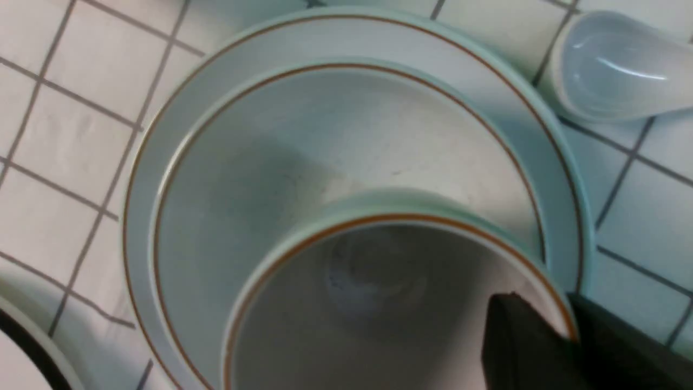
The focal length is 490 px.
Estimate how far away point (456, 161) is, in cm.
20.0
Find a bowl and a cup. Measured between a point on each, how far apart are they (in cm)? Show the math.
Bowl: at (325, 135), depth ≈ 20.4 cm
Cup: at (379, 303), depth ≈ 18.6 cm
Difference across the image ≈ 7.0 cm
Depth difference = 20.4 - 18.6 = 1.8 cm
Straight-line distance = √(difference across the image² + depth difference²) = √(7.0² + 1.8²) = 7.2 cm
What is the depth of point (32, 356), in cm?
20.6
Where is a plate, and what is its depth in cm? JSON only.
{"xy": [379, 38], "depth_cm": 19.3}
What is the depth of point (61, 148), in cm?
22.2
